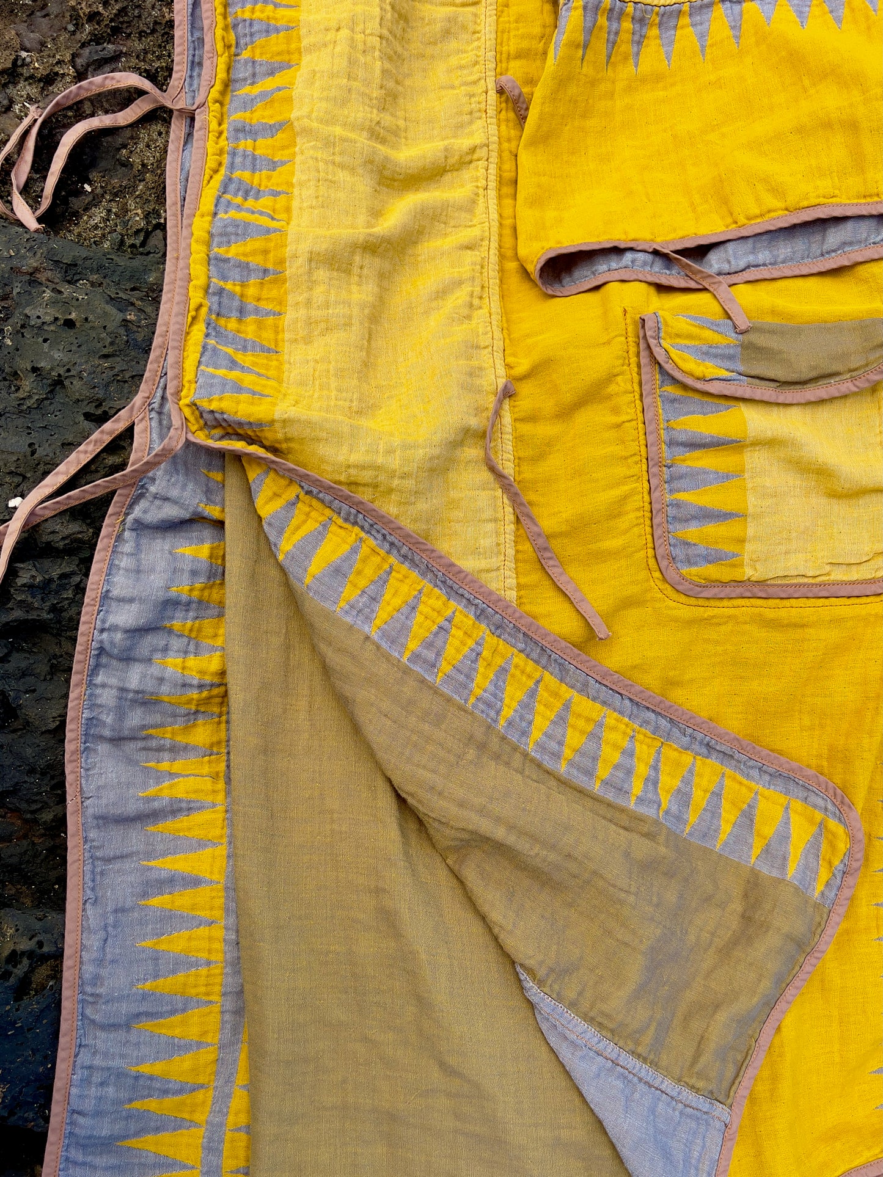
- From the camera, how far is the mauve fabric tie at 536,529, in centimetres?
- 71.2 cm
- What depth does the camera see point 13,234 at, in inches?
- 28.6 in
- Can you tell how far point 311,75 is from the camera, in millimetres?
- 735 mm
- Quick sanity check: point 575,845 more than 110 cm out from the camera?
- no
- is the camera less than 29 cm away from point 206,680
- no
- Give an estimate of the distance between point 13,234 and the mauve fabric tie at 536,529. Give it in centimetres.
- 39.8 cm
